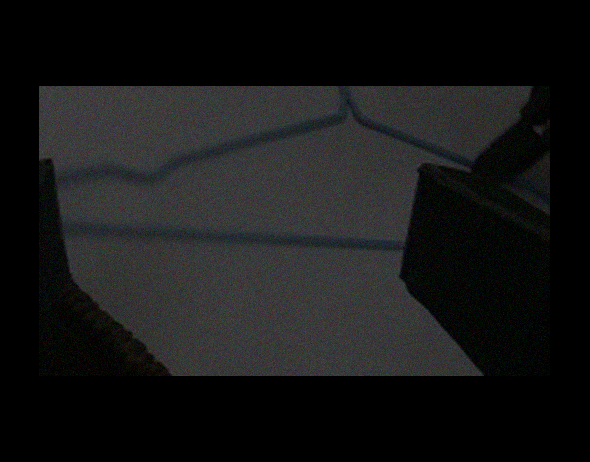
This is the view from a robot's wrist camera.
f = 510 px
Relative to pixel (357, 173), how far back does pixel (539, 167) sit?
Roughly 5.4 centimetres

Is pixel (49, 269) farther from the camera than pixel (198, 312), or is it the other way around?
Pixel (198, 312)

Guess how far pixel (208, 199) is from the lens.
Roughly 28.3 centimetres

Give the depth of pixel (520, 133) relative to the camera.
Roughly 33.6 centimetres

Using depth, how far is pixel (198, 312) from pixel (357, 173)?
Roughly 14.2 centimetres

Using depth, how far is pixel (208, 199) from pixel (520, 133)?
Roughly 19.6 centimetres

